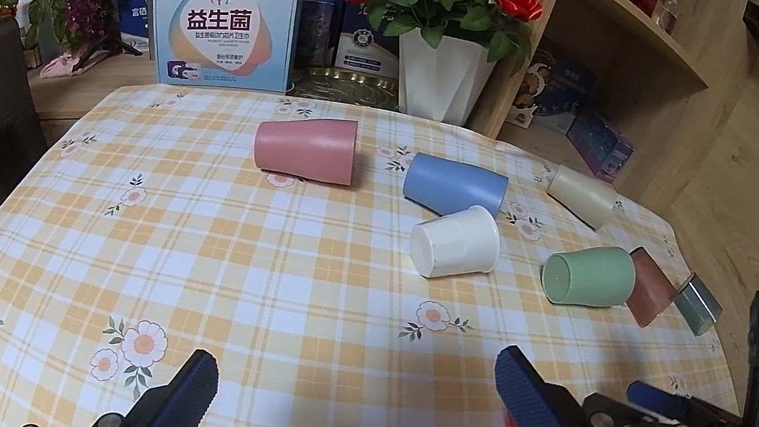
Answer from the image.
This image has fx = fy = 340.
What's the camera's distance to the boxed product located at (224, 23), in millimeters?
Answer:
approximately 462 millimeters
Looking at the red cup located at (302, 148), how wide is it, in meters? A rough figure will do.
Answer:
approximately 0.06 meters
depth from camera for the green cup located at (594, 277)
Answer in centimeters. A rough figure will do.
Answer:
approximately 29 centimeters
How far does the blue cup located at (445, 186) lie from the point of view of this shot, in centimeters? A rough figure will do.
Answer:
approximately 34 centimeters
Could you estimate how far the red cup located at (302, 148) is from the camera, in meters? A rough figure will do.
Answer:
approximately 0.33 meters
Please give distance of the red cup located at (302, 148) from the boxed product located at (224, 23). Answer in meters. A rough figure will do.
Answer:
approximately 0.36 meters
